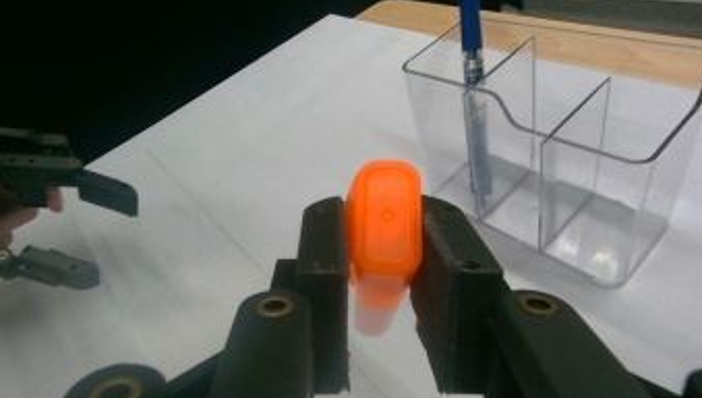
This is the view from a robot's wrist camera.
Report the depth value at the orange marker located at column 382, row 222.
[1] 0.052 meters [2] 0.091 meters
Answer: 2
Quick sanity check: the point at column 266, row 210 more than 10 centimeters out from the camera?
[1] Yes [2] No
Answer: 1
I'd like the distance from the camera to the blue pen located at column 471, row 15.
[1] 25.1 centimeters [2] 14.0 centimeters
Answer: 1
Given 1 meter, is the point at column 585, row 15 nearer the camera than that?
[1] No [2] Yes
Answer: 1
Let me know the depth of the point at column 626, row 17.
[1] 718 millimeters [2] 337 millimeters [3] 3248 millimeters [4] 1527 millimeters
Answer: 4
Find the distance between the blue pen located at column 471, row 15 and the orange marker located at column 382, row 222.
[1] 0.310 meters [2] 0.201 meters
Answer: 2
